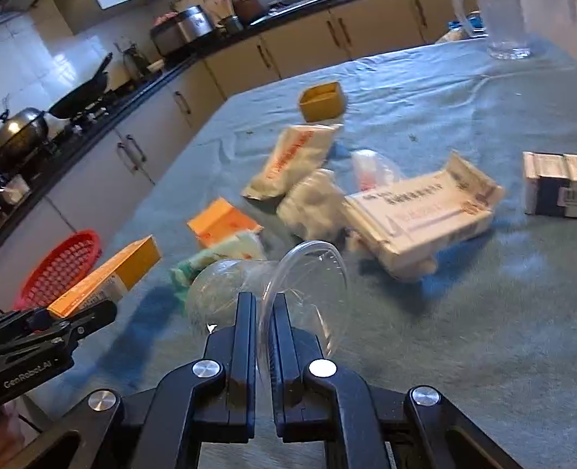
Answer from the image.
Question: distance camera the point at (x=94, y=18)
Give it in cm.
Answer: ~126.2 cm.

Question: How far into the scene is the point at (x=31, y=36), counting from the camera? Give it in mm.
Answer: ~1076 mm.

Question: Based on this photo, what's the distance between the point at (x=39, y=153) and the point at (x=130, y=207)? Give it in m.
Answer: ~0.437 m.

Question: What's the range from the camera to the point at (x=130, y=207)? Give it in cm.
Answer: ~112.1 cm.

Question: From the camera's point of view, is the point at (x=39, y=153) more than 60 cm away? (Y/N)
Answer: Y.

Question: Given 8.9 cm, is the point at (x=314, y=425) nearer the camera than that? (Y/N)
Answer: Y.

